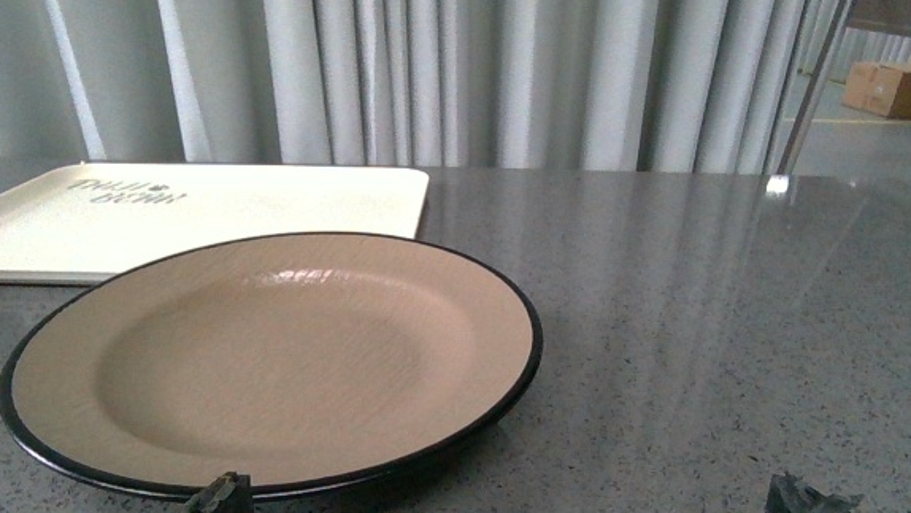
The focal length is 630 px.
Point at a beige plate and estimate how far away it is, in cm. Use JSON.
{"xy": [272, 361], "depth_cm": 31.3}
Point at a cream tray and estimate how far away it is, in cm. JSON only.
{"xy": [176, 218], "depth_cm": 54.9}
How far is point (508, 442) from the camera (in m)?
0.286
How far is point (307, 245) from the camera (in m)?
0.368
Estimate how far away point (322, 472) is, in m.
0.204
